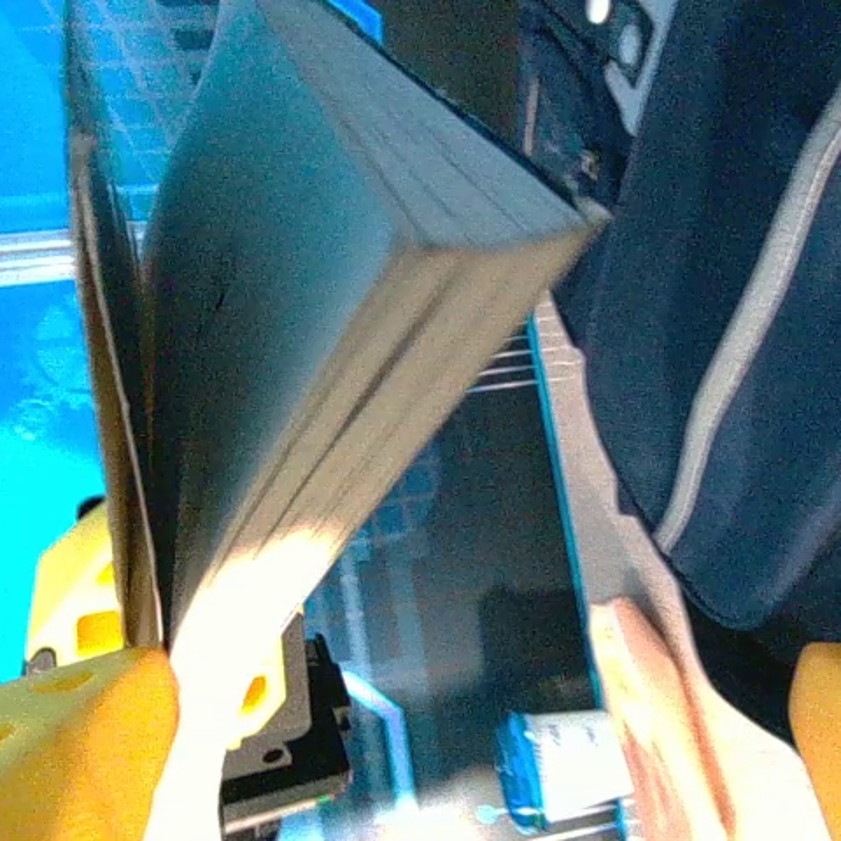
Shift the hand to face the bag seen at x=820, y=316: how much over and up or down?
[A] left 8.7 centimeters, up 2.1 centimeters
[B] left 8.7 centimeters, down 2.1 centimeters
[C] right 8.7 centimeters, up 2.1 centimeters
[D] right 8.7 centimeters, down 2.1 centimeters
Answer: C
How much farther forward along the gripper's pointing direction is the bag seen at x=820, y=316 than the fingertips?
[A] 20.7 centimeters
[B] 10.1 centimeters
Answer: B
